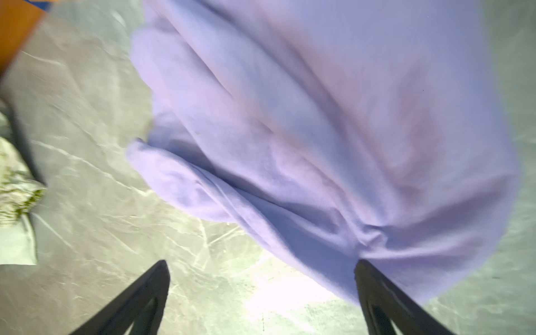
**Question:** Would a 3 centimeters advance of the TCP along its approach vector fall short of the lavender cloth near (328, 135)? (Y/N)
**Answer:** Y

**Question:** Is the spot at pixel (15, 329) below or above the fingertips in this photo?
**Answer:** below

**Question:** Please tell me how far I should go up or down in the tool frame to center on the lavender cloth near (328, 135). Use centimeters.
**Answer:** 4.7 centimeters up

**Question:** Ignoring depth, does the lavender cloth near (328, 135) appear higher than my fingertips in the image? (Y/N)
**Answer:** Y

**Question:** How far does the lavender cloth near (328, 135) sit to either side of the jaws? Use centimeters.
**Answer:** 4.5 centimeters to the right

